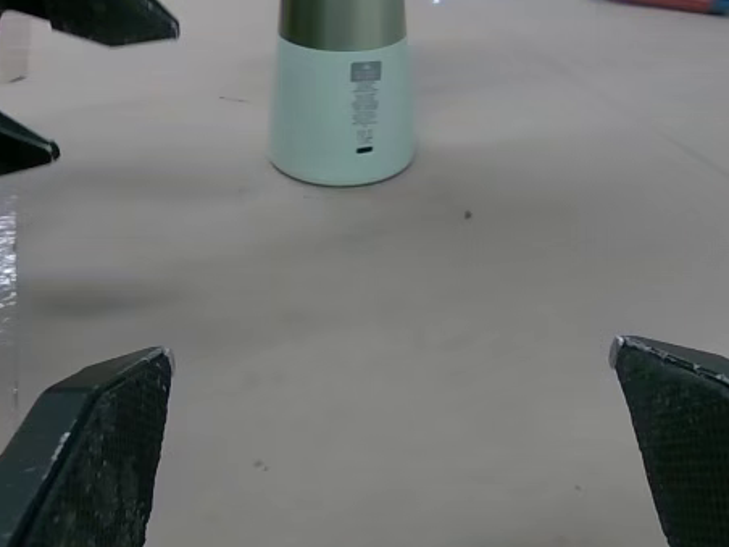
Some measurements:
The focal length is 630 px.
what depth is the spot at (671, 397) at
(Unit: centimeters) Roughly 8.5 centimeters
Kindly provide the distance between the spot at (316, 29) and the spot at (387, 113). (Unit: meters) Roughly 0.051 meters
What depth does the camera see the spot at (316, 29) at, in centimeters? Roughly 29.1 centimeters
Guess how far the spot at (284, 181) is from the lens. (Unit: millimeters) Roughly 326 millimeters
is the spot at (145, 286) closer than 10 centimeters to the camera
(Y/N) N
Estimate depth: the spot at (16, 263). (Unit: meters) Roughly 0.265 meters
